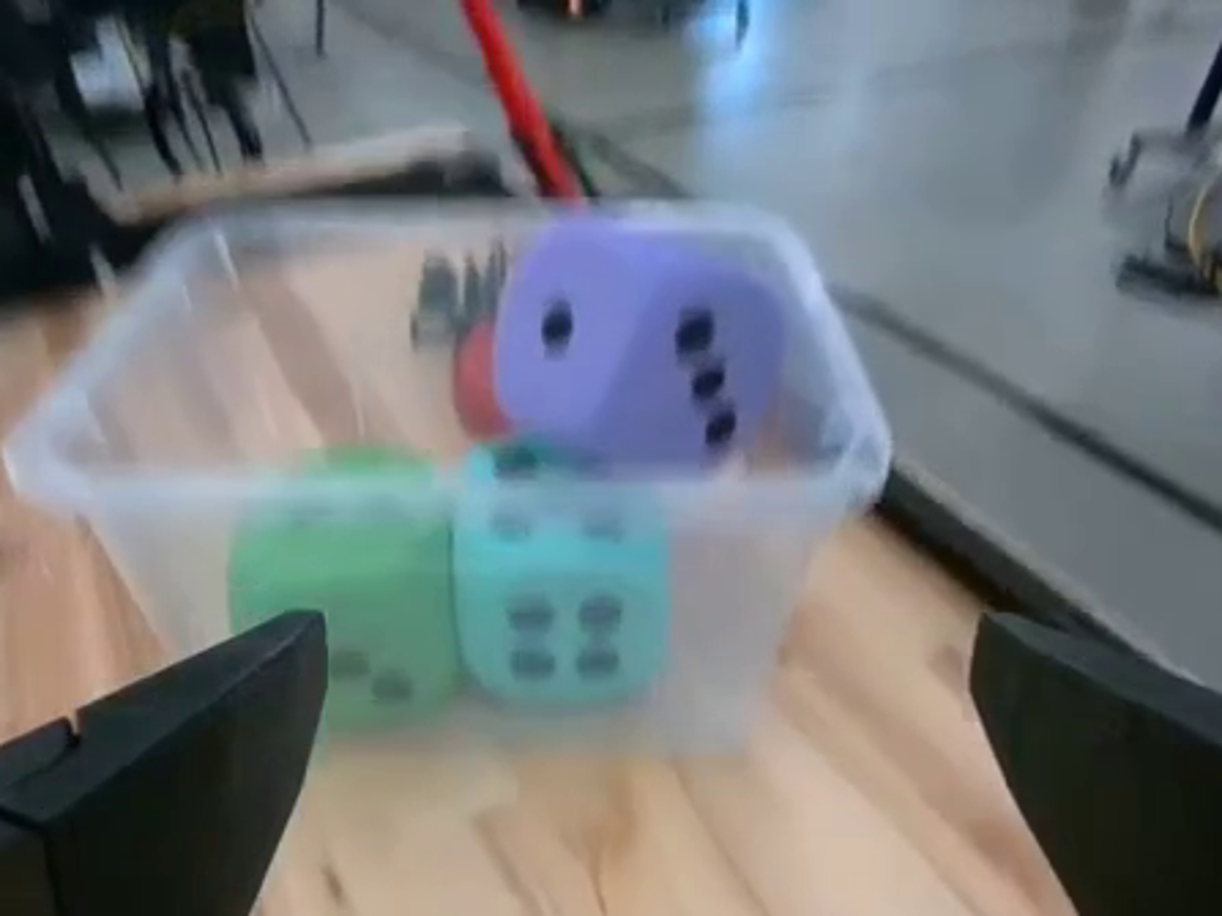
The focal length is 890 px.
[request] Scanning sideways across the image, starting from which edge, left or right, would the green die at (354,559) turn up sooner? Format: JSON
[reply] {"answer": "left"}
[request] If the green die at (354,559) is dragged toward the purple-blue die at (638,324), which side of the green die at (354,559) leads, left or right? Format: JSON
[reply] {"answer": "right"}
